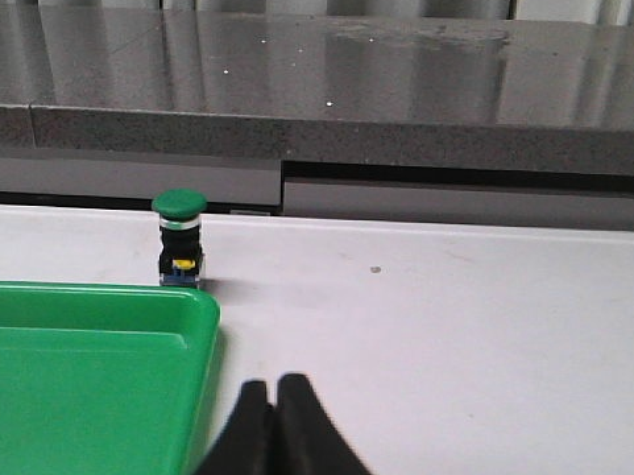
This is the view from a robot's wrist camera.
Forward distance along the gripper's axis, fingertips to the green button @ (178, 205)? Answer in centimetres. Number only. 33
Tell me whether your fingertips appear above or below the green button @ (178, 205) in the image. below
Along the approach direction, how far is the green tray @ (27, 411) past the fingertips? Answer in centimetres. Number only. 22
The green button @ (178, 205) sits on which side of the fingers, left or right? left
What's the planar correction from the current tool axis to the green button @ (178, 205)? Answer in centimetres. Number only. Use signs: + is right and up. [-7, -6]
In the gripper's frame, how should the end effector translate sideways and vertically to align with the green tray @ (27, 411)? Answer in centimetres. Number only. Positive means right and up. [-14, -15]
